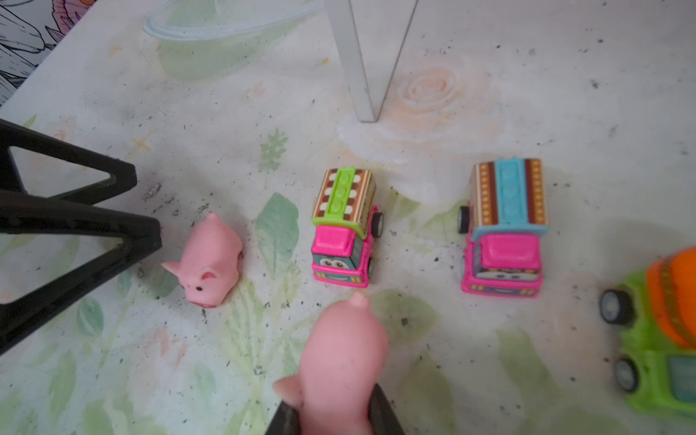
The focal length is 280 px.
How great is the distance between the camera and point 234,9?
30.0 cm

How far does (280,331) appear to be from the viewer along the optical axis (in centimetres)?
14.4

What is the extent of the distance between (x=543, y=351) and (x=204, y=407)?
0.539ft

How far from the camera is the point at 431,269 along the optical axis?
0.140 meters

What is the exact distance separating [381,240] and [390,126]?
7.4 centimetres

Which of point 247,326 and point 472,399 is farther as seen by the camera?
point 247,326

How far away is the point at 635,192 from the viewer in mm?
134

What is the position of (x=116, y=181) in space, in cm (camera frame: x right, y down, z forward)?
(-16.3, -2.3, 18.8)

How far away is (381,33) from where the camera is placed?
0.225m

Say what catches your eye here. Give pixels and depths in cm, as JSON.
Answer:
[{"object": "pink pig", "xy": [343, 365], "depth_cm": 8.2}]

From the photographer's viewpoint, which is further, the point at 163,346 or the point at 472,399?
the point at 163,346

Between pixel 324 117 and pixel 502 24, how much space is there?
0.129 meters

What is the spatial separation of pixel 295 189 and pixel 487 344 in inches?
5.24

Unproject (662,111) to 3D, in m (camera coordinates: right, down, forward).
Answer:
(0.152, -0.047, 0.148)

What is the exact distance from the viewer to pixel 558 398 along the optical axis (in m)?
0.108

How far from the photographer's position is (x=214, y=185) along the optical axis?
20.2 cm

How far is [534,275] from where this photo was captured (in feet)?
0.360

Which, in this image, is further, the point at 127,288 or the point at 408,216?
the point at 127,288
